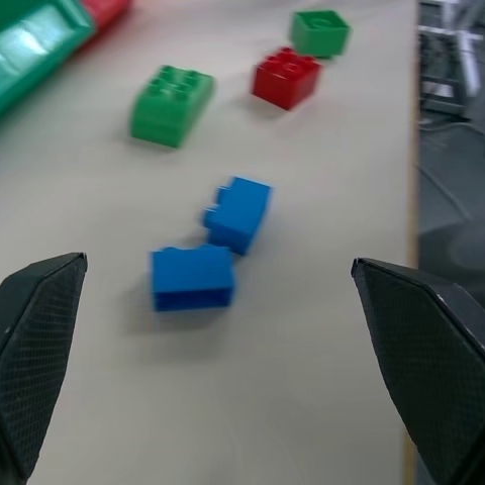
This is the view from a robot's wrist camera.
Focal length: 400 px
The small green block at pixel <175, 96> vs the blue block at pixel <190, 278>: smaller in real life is the blue block.
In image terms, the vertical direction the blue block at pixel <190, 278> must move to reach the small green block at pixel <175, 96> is up.
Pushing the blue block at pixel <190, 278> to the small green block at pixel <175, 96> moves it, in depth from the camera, farther
